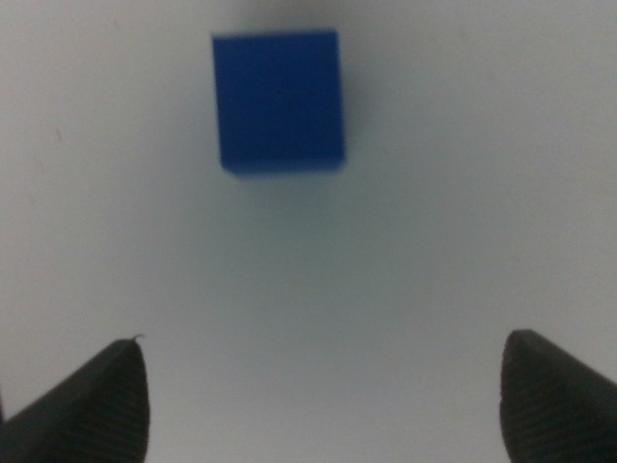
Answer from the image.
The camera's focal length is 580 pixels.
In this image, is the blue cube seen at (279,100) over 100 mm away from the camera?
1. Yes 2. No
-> 1
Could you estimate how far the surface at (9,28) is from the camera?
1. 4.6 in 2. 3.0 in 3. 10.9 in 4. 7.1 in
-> 3
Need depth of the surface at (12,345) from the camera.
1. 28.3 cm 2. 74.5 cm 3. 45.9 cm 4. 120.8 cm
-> 1
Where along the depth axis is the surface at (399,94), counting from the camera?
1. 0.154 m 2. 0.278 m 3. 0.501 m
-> 2
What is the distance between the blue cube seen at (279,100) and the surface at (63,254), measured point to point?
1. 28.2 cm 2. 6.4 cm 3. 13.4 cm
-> 3
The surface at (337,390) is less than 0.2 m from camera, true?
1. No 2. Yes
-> 1
